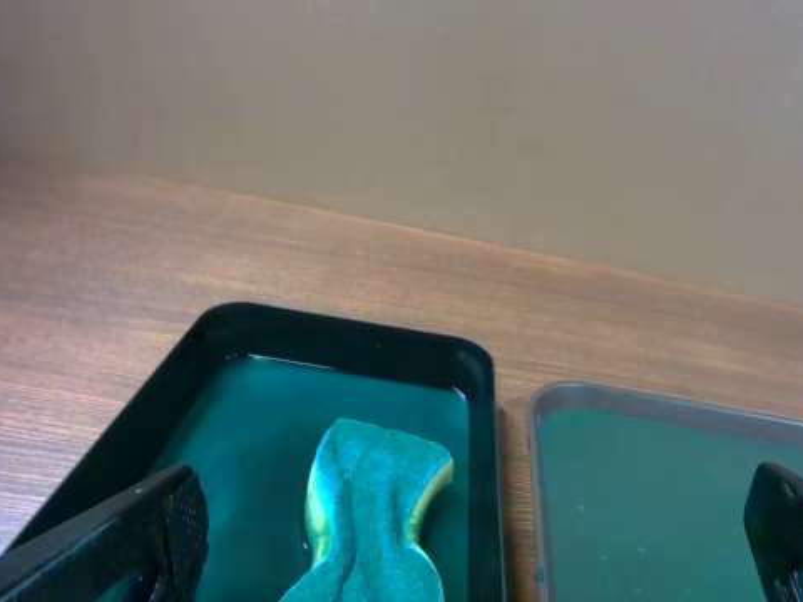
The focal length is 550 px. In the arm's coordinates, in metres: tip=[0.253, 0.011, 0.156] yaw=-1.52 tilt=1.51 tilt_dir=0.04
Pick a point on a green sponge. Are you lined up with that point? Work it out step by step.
Green sponge: pixel (382, 470)
Where the gripper would land, going straight down: below the picture
Error right in the picture ~ -0.021 m
Error up in the picture ~ 0.123 m
Picture right, in the arm's axes = (cos(yaw), sin(yaw)) = (cos(-1.52), sin(-1.52)) = (0.051, -0.999)
Picture up, in the arm's axes = (-sin(yaw), cos(yaw)) = (0.999, 0.051)
Move = error right * picture right + error up * picture up = -0.021 * (0.051, -0.999) + 0.123 * (0.999, 0.051) = (0.122, 0.027) m
New position = tip + move = (0.253, 0.011) + (0.122, 0.027) = (0.375, 0.038) m
Length of the move = sqrt(0.122**2 + 0.027**2) = 0.125 m
Lined up (within 0.02 m)? 0.125 >= 0.02, so no
